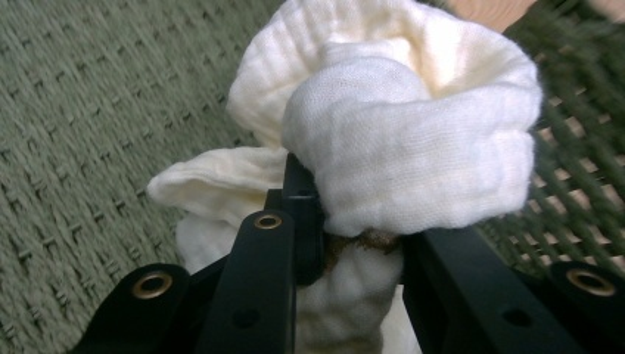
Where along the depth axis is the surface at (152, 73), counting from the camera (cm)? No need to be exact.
17cm

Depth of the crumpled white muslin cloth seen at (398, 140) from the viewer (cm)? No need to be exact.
7cm

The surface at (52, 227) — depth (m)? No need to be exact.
0.14m

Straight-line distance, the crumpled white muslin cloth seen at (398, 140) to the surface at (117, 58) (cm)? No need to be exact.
17cm

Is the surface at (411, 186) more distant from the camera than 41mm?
yes

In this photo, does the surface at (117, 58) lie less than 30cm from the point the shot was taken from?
yes

